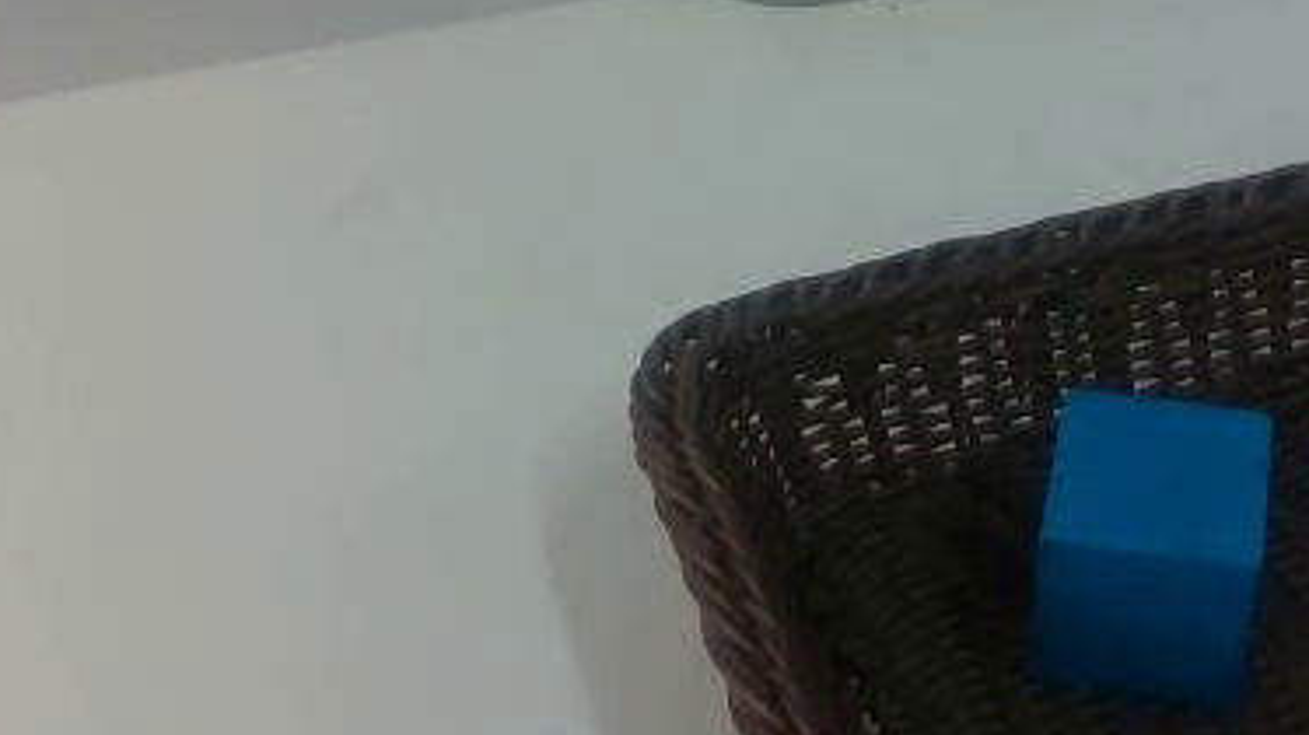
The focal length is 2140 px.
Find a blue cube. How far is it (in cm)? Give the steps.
Location: (1156, 505)
Opposite edges: (1132, 692), (1171, 400)
Size in pixels = √((1171 − 1132)² + (692 − 400)²) = 295 px
True size ≈ 6.9 cm
Distance from the camera = focal length × true size ÷ size in pixels = 2140 × 6.9 ÷ 295 = 50.1 cm
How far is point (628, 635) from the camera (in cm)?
54.1
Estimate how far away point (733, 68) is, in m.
0.71
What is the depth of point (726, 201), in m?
0.66
